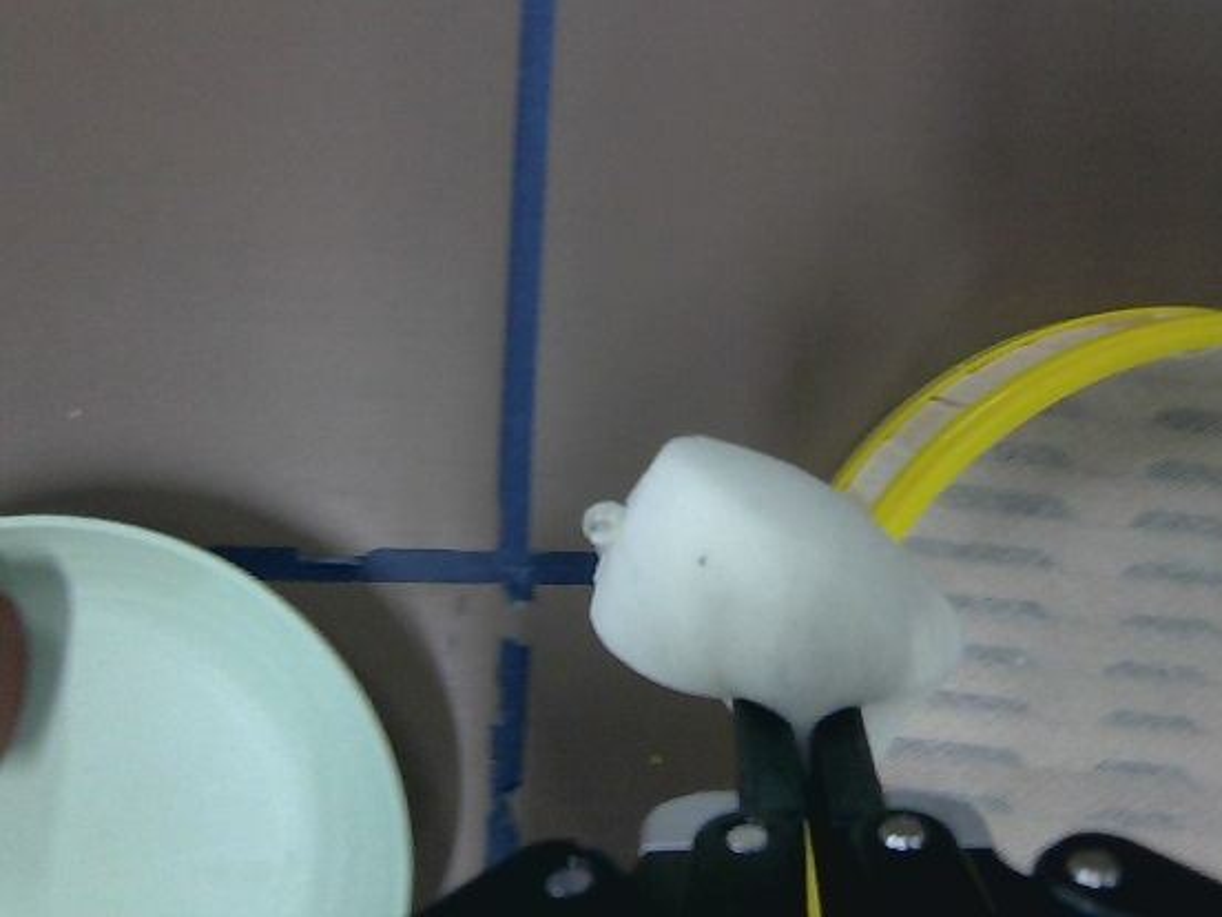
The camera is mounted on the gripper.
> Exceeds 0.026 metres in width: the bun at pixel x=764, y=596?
yes
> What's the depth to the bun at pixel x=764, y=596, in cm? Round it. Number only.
17
